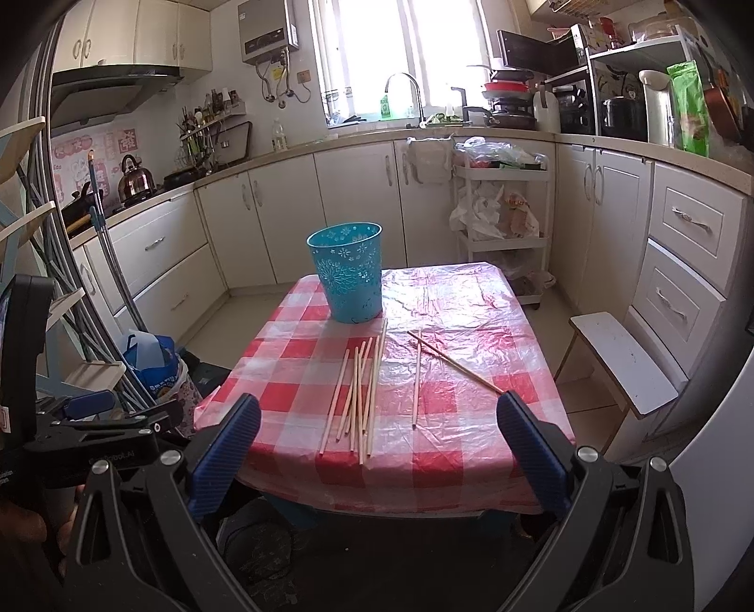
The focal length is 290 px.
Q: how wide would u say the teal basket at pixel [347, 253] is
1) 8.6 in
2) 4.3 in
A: 2
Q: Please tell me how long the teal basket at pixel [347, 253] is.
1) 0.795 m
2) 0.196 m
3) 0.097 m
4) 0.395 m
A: 2
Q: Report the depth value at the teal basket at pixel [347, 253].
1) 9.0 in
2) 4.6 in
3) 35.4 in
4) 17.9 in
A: 4
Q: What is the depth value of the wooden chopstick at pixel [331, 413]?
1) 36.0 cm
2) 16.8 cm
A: 1
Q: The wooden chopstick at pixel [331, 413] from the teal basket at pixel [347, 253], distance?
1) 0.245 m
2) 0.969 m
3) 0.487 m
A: 1
